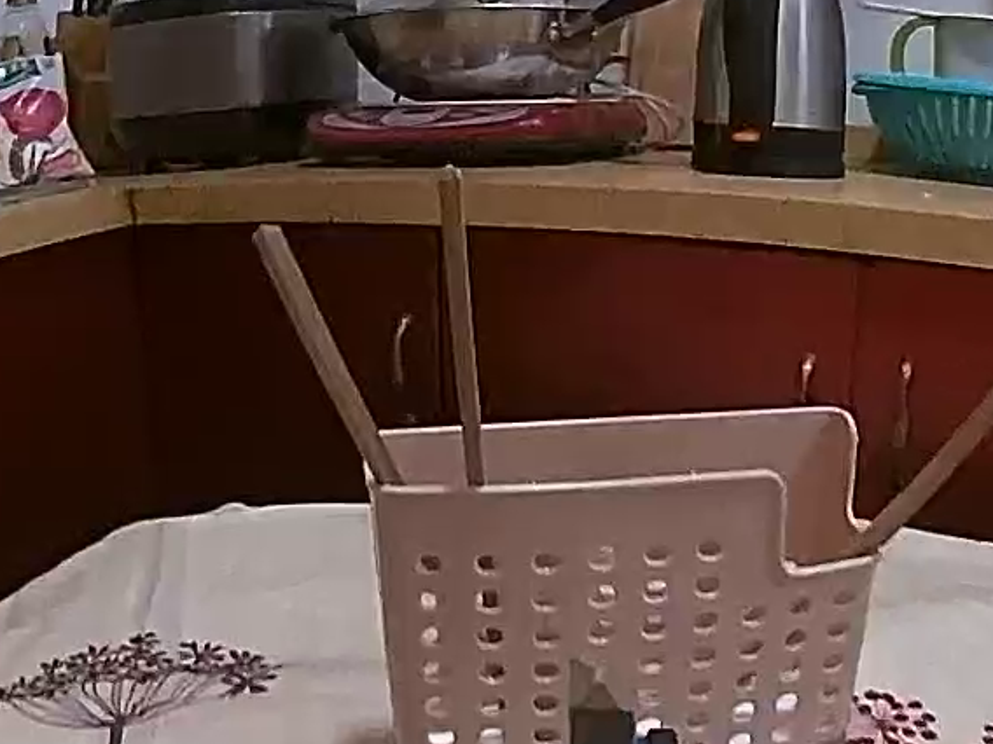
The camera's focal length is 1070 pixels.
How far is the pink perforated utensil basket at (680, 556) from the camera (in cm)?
39.0
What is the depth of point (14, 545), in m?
0.898
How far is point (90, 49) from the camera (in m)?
1.159
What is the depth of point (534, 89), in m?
1.060
